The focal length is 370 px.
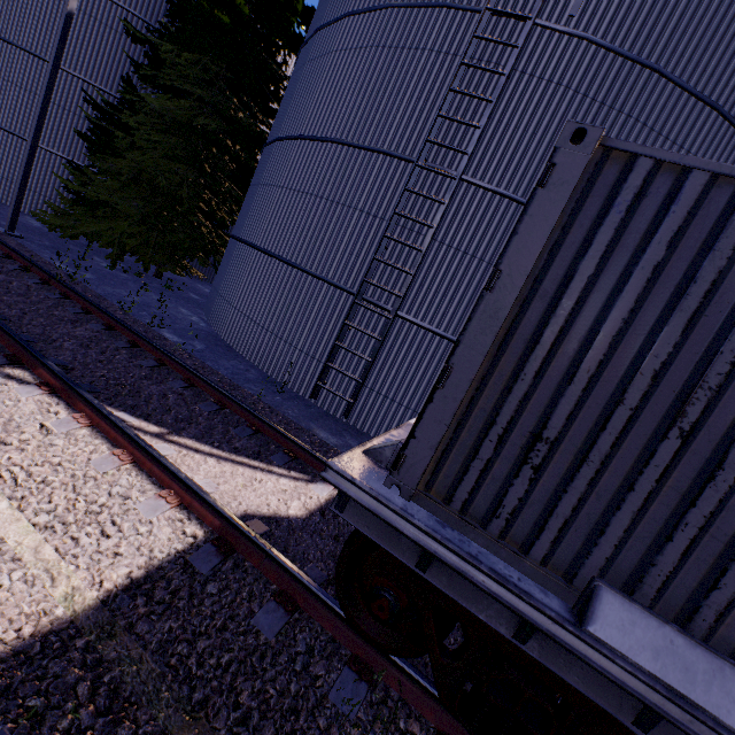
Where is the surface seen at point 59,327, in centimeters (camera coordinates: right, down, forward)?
(-525, -67, 626)

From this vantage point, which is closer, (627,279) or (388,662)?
(627,279)

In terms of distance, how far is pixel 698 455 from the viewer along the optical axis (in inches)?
81.3

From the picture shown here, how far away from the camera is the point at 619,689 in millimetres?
2107

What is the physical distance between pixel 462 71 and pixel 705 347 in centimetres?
781

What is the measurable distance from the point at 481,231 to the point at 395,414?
4.34 meters

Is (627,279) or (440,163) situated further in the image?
(440,163)

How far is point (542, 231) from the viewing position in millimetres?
2293

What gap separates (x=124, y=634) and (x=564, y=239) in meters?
3.97

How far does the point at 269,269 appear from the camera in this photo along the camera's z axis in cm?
980

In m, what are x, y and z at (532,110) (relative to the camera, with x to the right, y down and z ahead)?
(3.28, -5.10, 7.31)

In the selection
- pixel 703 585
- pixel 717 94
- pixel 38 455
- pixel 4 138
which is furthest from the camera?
pixel 4 138

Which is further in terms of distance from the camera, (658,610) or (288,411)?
(288,411)

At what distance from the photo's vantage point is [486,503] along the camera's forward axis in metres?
2.49

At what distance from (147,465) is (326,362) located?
478cm

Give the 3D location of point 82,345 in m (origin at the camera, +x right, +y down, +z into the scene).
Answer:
(-4.68, -0.37, 6.03)

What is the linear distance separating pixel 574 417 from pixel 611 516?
608mm

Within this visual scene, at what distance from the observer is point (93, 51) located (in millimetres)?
14555

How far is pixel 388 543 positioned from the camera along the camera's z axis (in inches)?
104

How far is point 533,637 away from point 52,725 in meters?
2.72

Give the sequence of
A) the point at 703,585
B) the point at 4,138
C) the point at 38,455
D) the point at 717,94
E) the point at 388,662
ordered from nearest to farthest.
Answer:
the point at 703,585
the point at 388,662
the point at 38,455
the point at 717,94
the point at 4,138

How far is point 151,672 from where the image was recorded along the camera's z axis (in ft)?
7.93

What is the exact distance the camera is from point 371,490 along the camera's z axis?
2535mm
